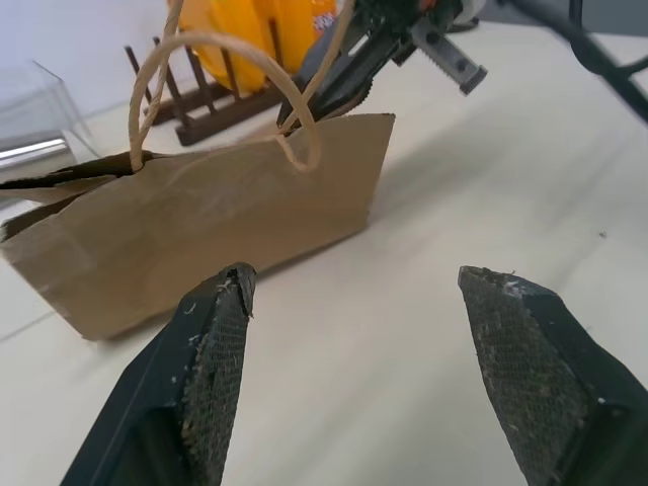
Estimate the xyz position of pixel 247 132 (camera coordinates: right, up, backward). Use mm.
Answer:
(-90, 135, -471)

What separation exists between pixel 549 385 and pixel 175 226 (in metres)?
0.196

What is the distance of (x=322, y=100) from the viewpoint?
0.805ft

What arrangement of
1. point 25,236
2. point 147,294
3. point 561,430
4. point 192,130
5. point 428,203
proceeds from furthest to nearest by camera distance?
1. point 192,130
2. point 428,203
3. point 147,294
4. point 25,236
5. point 561,430

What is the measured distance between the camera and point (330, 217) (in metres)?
0.274

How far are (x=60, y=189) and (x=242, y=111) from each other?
12.60 inches

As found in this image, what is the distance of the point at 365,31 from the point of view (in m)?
0.226

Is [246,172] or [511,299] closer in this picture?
[511,299]

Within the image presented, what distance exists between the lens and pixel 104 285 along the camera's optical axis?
0.723ft

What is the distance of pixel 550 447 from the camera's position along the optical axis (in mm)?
66

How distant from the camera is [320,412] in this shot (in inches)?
7.83

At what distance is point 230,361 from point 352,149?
0.184 meters

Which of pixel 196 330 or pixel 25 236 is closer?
pixel 196 330

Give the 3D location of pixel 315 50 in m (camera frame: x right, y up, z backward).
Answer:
(-0.005, 0.117, -0.237)

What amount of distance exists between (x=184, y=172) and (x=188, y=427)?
0.166 meters

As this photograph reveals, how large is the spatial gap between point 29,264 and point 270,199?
126 millimetres

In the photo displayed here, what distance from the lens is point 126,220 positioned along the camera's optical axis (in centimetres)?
20.3

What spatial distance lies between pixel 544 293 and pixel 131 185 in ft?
0.605

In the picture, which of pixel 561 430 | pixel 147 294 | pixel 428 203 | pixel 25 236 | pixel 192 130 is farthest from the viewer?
pixel 192 130

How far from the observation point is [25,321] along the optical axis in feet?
0.945

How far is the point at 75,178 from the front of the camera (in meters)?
0.196

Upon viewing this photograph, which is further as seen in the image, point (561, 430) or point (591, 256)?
point (591, 256)

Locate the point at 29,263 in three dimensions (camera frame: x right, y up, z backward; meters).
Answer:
(-0.144, -0.008, -0.194)
